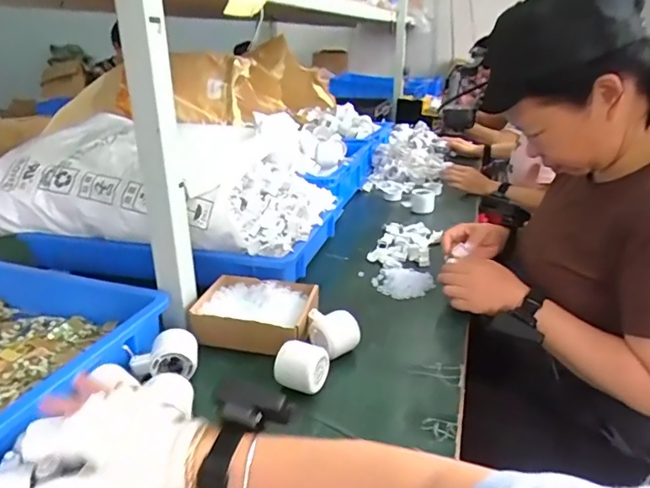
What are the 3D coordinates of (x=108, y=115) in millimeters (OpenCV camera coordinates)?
(-555, -328, 1258)

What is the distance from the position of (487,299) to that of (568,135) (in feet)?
0.907

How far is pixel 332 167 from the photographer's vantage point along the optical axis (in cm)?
126.8

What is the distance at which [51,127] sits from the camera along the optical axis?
4.655 ft

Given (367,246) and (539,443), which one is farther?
(367,246)

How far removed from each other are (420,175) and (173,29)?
1.018 m

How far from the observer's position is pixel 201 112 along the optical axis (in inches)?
52.57

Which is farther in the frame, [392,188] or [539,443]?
[392,188]

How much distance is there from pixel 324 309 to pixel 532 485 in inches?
20.24

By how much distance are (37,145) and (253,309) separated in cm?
57.8

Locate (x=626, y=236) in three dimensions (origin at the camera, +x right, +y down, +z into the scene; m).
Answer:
(0.429, -0.010, 0.701)

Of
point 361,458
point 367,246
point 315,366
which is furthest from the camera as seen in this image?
point 367,246

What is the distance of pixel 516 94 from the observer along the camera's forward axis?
2.669 feet

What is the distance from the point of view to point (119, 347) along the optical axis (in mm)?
634

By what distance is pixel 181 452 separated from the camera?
43.3 centimetres

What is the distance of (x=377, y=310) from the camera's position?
0.838 meters

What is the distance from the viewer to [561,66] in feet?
2.496

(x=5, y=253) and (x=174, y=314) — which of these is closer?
(x=174, y=314)

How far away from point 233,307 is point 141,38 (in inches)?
15.83

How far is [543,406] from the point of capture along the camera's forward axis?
833mm

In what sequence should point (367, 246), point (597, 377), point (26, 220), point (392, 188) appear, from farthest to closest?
point (392, 188) → point (367, 246) → point (26, 220) → point (597, 377)

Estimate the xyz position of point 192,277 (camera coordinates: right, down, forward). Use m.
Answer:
(-0.202, 0.051, 0.751)

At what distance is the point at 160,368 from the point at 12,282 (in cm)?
36.9
